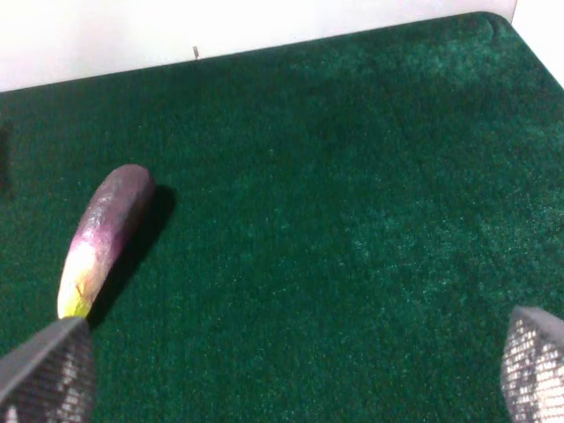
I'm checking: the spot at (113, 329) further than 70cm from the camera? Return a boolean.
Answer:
false
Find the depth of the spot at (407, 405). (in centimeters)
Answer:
approx. 36.1cm
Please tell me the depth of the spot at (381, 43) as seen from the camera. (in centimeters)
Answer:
approx. 63.4cm
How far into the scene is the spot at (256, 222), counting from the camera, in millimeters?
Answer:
approx. 476mm
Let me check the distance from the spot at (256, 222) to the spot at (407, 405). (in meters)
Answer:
approx. 0.199m
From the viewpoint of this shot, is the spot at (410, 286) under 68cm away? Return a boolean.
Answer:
true
